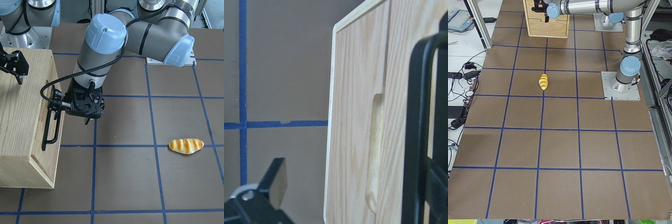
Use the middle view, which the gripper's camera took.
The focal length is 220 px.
1. Which is nearer to us in this shot, the spot at pixel <275, 146> or the handle seen at <416, 140>?
Measured from the camera, the closer of the spot at pixel <275, 146> and the handle seen at <416, 140> is the handle seen at <416, 140>.
2. Give me the depth of the spot at pixel <287, 54>. I need it in cm.
The scene depth at the spot at pixel <287, 54> is 33 centimeters.
3. Distance from camera to the spot at pixel <398, 142> minus distance to the spot at pixel <267, 216>: what is it in cm?
Behind the spot at pixel <267, 216>, at a greater camera distance, sits the spot at pixel <398, 142>, by 11 centimeters.
4. How far does the spot at pixel <436, 100> lie from the point of view of this shot in cm?
The camera sees the spot at pixel <436, 100> at a depth of 15 centimeters.
